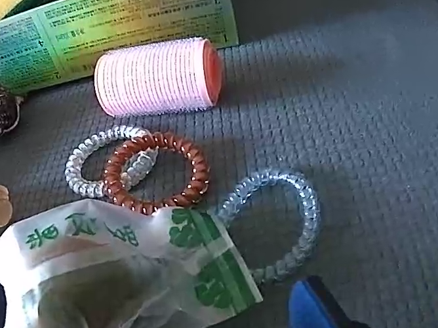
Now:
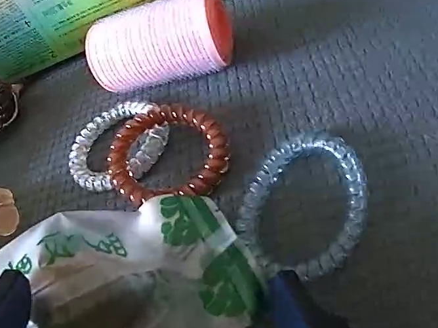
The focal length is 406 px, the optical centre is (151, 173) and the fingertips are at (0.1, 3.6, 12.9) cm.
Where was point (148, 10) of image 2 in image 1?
[153, 50]
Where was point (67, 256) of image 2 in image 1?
[88, 233]
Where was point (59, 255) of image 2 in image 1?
[82, 230]
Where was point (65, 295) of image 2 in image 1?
[78, 263]
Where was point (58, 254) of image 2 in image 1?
[82, 230]
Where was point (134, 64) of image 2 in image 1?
[135, 94]
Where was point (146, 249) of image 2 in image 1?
[154, 244]
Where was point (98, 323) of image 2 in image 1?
[106, 291]
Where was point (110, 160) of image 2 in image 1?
[106, 172]
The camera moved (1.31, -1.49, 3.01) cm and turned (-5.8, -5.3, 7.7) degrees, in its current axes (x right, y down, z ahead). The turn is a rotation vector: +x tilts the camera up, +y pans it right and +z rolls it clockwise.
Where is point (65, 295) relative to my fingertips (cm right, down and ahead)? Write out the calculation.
Match in image 1: (78, 263)
Lens distortion: small
Corrected for the turn = (78, 263) rotated by (5.8, 5.3, -7.7) degrees = (127, 226)
Parallax in y = 226 − 295 = -69 px
Pixels from centre = 226 − 173 = 53 px
Depth = (focal length × move down − pixels from centre × move ahead) / parallax = (406 × (-1.49) − 53 × 3.01) / (-69) = (-604.94 − 159.53) / (-69) = -764.47 / (-69) = 11.1 cm
Right of the camera ≈ -2.5 cm
Down from the camera ≈ 3.5 cm
Offset = (right, down, depth) − fingertips = (-2.5, 3.5, 11.1) − (0.1, 3.6, 12.9) = (-2.6, -0.1, -1.8) cm
Between the fingers? maybe
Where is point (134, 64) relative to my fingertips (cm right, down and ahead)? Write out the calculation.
Match in image 1: (135, 94)
Lens distortion: small
Corrected for the turn = (135, 94) rotated by (5.8, 5.3, -7.7) degrees = (159, 51)
Parallax in x = 159 − 134 = 25 px
Pixels from centre = 159 − 151 = 8 px
Depth = (focal length × move right − pixels from centre × move ahead) / parallax = (406 × 1.31 − 8 × 3.01) / 25 = (531.86 − 24.08) / 25 = 507.78 / 25 = 20.3 cm
Right of the camera ≈ -0.9 cm
Down from the camera ≈ -5.6 cm
Offset = (right, down, depth) − fingertips = (-0.9, -5.6, 20.3) − (0.1, 3.6, 12.9) = (-1.0, -9.2, 7.4) cm
Between the fingers? no
